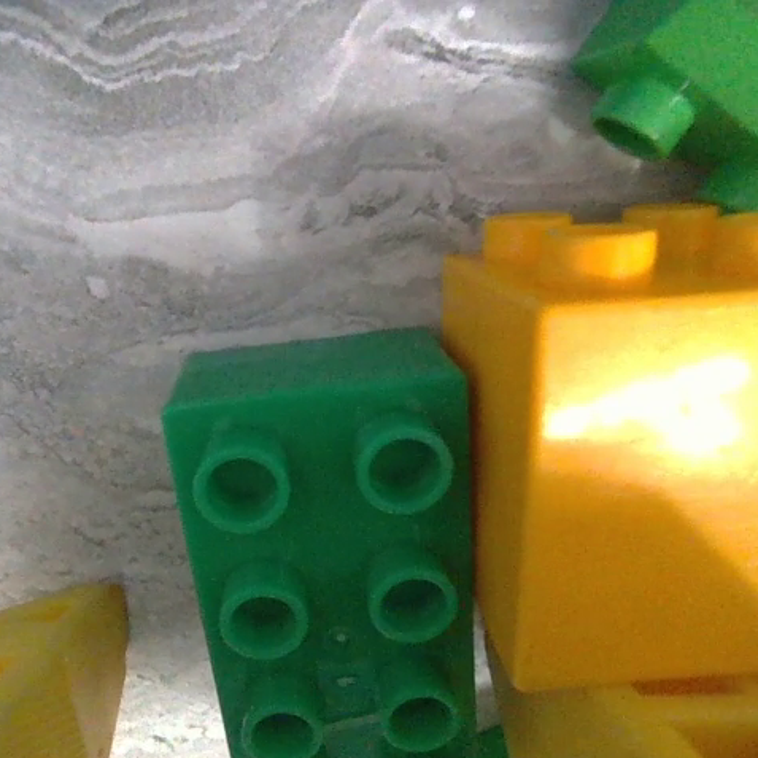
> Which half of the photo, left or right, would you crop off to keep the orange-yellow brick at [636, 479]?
Left
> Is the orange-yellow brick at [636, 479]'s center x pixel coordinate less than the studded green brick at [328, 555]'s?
No
